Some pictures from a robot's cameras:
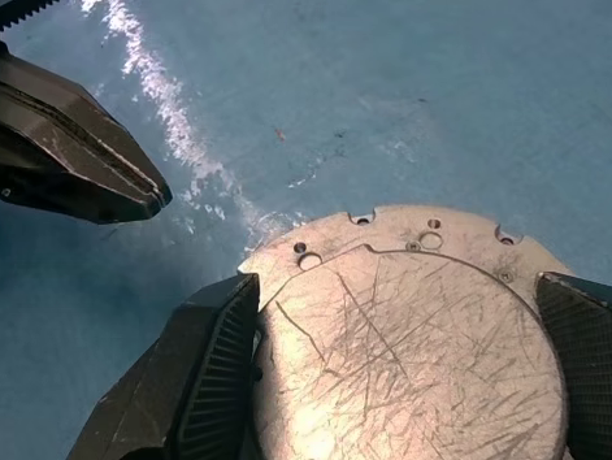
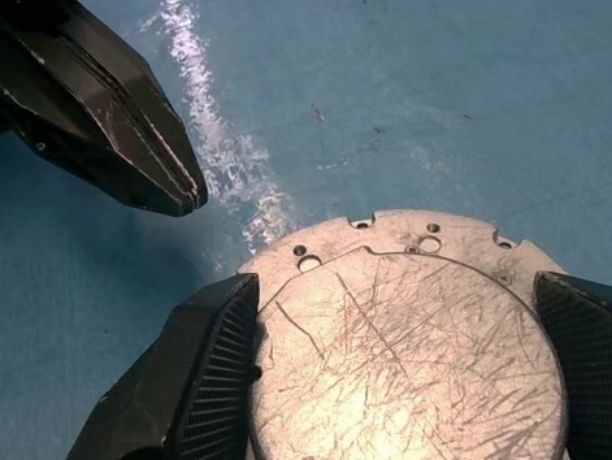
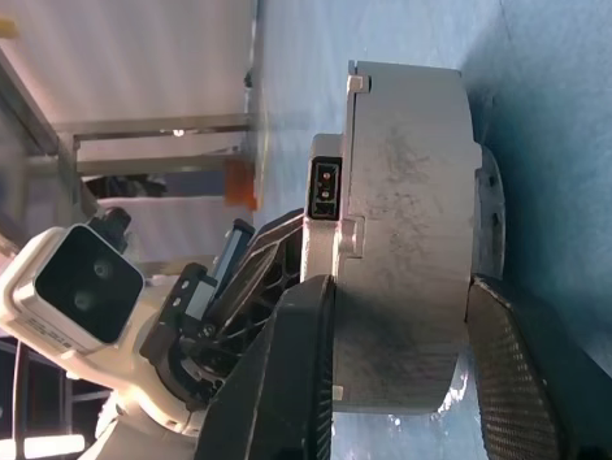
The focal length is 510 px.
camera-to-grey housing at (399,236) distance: 10 centimeters
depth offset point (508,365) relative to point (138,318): -15 centimeters
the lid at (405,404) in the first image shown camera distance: 9 centimeters
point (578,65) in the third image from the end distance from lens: 19 centimeters
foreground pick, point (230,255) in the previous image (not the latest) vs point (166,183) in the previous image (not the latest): point (166,183) in the previous image (not the latest)
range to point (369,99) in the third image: 11 centimeters
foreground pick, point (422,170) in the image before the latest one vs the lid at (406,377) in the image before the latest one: the lid at (406,377) in the image before the latest one
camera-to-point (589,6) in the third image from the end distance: 21 centimeters
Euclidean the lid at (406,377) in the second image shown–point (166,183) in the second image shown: 6 centimeters
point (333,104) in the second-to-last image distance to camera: 21 centimeters
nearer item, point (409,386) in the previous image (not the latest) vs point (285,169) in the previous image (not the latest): point (409,386) in the previous image (not the latest)
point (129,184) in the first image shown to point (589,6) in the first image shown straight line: 20 centimeters
